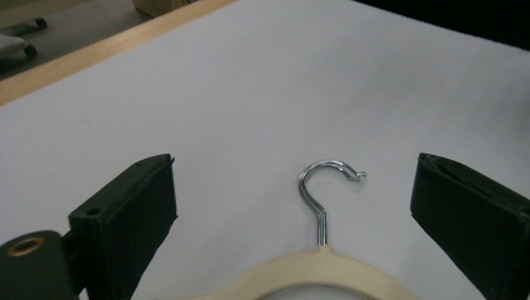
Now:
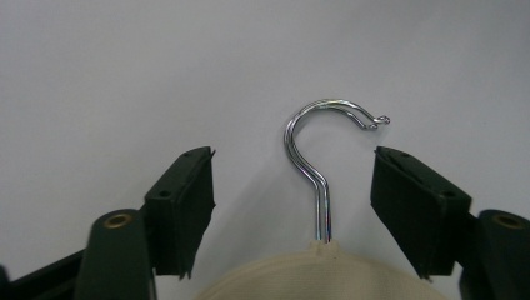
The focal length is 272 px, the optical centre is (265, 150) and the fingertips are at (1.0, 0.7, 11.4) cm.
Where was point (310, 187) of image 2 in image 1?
[314, 215]
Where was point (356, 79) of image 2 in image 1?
[346, 147]
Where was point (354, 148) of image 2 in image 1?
[345, 192]
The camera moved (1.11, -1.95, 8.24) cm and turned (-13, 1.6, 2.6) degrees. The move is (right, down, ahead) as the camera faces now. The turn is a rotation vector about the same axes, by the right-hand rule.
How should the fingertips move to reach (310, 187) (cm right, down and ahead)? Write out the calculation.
In image 1: (314, 215)
Lens distortion: small
With the camera's turn undone = (314, 215) rotated by (13, -1.6, -2.6) degrees = (306, 150)
Parallax in y = 150 − 187 = -37 px
Pixels from centre = 150 − 150 = 0 px
Depth = (focal length × move down − pixels from centre × move ahead) / parallax = (272 × (-1.95) − 0 × 8.24) / (-37) = (-530.4 − 0) / (-37) = -530.4 / (-37) = 14.3 cm
Right of the camera = (x − centre x) × depth / focal length = (310 − 265) × 14.3 / 272 = 2.4 cm
Down from the camera = (y − centre y) × depth / focal length = (187 − 150) × 14.3 / 272 = 1.9 cm
From the fingertips = (right, down, depth) − fingertips = (2.4, 1.9, 14.3) − (1.0, 0.7, 11.4) = (1.4, 1.2, 2.9) cm
Would closing now pinch that exact spot? no
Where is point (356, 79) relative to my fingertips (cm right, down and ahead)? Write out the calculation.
In image 1: (346, 147)
Lens distortion: small
With the camera's turn undone = (346, 147) rotated by (13, -1.6, -2.6) degrees = (338, 81)
Parallax in x = 338 − 356 = -18 px
Pixels from centre = 338 − 265 = 73 px
Depth = (focal length × move right − pixels from centre × move ahead) / parallax = (272 × 1.11 − 73 × 8.24) / (-18) = (301.92 − 601.52) / (-18) = -299.6 / (-18) = 16.6 cm
Right of the camera = (x − centre x) × depth / focal length = (356 − 265) × 16.6 / 272 = 5.6 cm
Down from the camera = (y − centre y) × depth / focal length = (79 − 150) × 16.6 / 272 = -4.3 cm
From the fingertips = (right, down, depth) − fingertips = (5.6, -4.3, 16.6) − (1.0, 0.7, 11.4) = (4.6, -5.0, 5.2) cm
Would closing now pinch that exact spot? no
